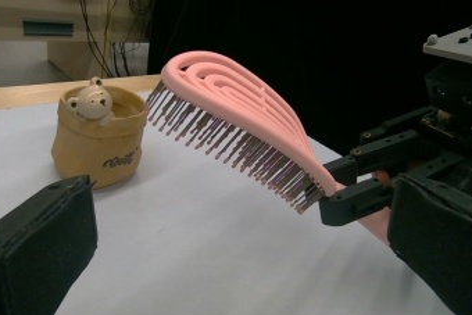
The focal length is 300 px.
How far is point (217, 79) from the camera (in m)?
0.16
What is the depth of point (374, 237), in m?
0.35
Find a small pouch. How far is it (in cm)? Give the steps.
Position in the image: (96, 150)
Edges: (57, 131), (140, 142)
Size in pixels = √((140 - 57)² + (142 - 131)²) = 84 px
True size ≈ 7.5 cm
Distance from the camera = focal length × true size / size in pixels = 300 × 7.5 / 84 = 26.8 cm
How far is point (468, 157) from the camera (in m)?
0.18
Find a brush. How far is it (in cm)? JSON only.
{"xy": [214, 107], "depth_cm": 13.3}
